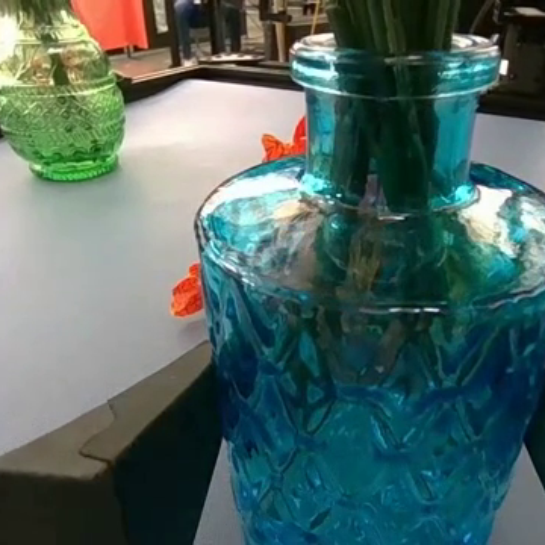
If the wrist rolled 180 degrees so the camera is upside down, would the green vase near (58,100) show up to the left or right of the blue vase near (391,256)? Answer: Right
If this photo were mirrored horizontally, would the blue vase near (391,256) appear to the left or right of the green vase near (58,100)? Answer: Left
